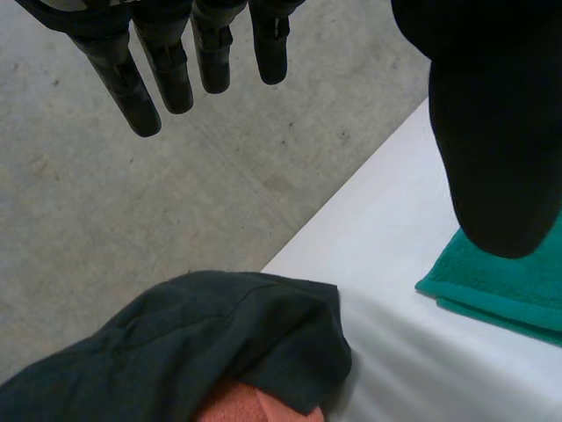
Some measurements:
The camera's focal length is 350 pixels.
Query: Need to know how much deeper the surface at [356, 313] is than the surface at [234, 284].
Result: 2.1 inches.
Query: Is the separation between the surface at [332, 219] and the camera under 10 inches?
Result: No.
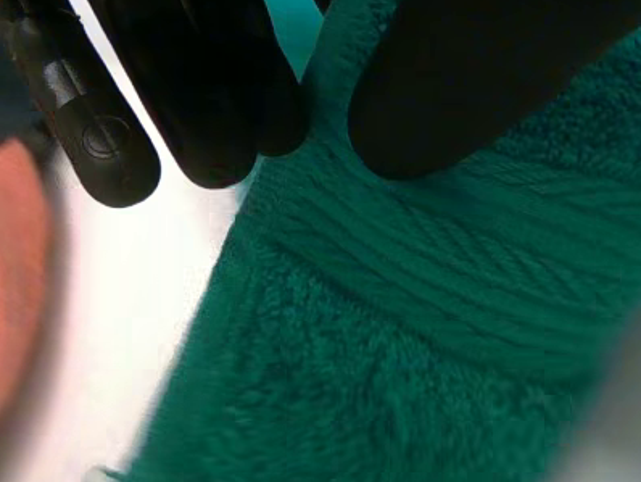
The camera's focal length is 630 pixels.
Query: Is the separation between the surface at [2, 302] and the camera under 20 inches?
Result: Yes.
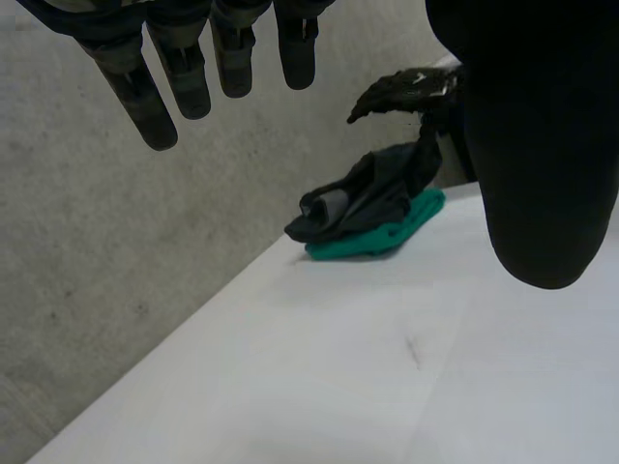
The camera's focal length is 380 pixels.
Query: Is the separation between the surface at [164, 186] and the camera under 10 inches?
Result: No.
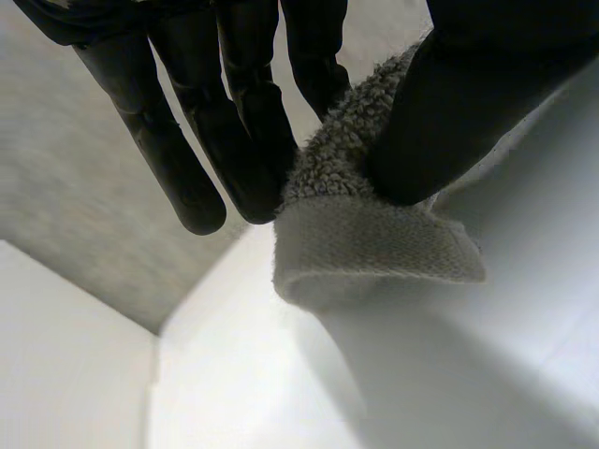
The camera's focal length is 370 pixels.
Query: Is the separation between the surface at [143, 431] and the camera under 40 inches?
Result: Yes.
